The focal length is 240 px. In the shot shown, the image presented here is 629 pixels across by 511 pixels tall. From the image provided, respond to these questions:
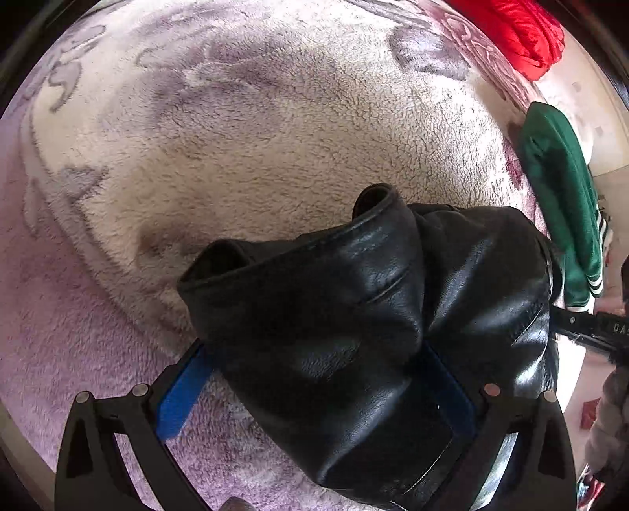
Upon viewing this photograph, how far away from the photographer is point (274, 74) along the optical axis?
12.5 cm

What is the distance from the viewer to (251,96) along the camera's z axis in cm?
12.0

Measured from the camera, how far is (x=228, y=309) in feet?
0.267

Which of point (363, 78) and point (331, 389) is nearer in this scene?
point (331, 389)

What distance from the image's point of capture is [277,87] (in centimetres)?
12.4

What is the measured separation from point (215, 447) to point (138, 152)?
174 millimetres

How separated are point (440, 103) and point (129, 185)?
24.3 centimetres

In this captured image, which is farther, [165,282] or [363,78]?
[363,78]

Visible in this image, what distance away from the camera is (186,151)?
0.108m

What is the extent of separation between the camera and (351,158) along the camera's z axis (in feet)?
0.424

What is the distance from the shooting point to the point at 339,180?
126 millimetres

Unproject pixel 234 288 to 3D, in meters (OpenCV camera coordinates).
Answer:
(-0.028, 0.008, 0.079)

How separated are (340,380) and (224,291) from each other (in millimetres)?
56

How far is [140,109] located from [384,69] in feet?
0.625

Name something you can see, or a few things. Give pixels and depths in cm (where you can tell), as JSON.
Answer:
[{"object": "black jacket", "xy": [354, 314], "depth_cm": 8.6}, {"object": "green garment", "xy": [562, 188]}, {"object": "blanket", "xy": [256, 130], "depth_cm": 11.8}]

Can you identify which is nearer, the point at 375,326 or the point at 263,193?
the point at 375,326

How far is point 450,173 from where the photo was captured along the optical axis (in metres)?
0.147

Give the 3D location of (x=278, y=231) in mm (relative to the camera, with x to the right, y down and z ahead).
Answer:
(-19, -17, 115)
